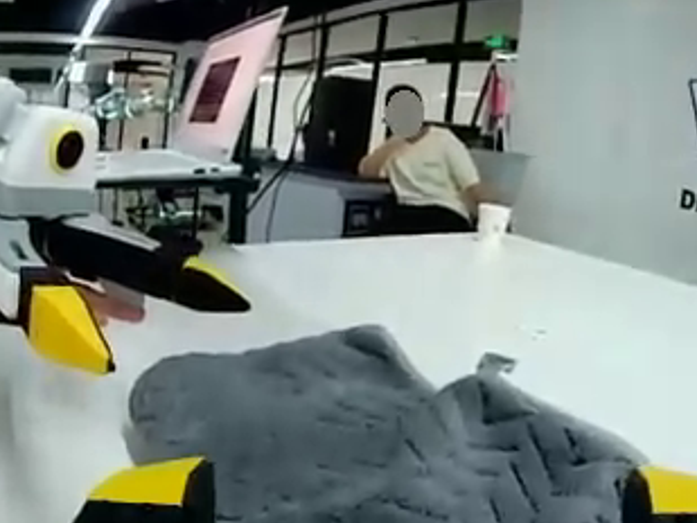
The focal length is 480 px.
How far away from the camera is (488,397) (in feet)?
0.69

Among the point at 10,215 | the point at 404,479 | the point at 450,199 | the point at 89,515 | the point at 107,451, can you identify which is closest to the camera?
the point at 89,515

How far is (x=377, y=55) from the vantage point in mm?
4465

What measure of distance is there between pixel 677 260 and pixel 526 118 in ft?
4.09

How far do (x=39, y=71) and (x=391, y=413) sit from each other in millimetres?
6609

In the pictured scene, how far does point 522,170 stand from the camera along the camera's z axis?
226.9 centimetres

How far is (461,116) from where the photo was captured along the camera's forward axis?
3.72 m

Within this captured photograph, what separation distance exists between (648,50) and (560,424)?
277.9 centimetres

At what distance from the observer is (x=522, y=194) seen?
9.099ft

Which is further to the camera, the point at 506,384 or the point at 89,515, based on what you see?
the point at 506,384

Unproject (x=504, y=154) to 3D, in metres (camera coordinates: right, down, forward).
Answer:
(0.783, -0.547, 2.289)

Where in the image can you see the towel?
(404,515)

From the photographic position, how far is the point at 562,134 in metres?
2.52

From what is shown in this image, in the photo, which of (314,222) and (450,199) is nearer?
(450,199)

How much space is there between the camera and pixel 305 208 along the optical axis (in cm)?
252.3

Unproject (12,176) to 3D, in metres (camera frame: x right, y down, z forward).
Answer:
(-0.185, -0.044, 0.209)

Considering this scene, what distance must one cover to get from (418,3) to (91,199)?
448.3 centimetres

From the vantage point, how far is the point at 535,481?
165 mm
